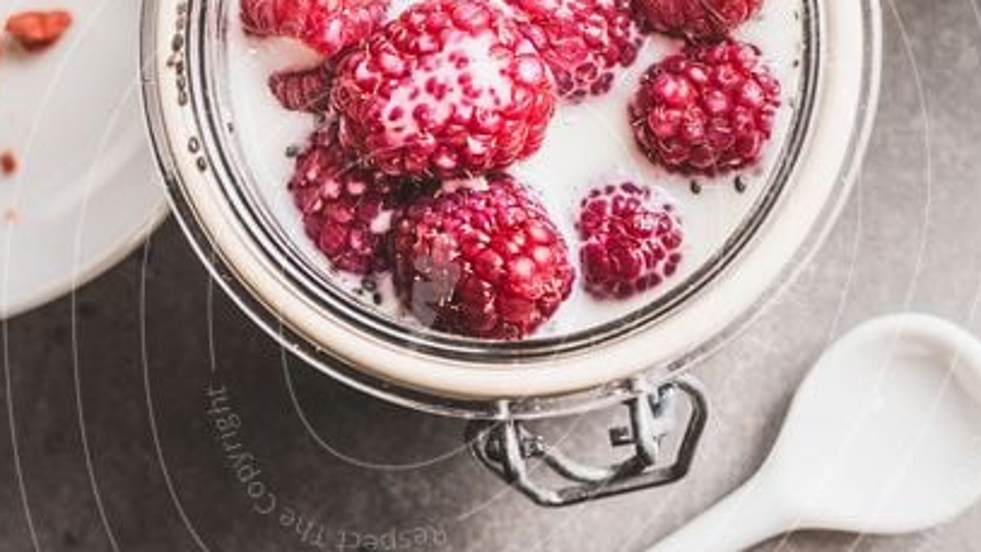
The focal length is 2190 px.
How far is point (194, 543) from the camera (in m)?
0.33
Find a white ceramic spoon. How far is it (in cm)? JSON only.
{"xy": [815, 473], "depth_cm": 32.2}
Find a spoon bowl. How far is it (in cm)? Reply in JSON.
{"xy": [893, 430], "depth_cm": 32.3}
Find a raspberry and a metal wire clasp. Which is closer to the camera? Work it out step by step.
Raspberry: at (444, 90), depth ≈ 25.9 cm
Metal wire clasp: at (591, 478), depth ≈ 29.7 cm
Depths: 25.9 < 29.7
Closer: raspberry
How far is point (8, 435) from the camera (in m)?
0.33
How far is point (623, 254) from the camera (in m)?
0.27
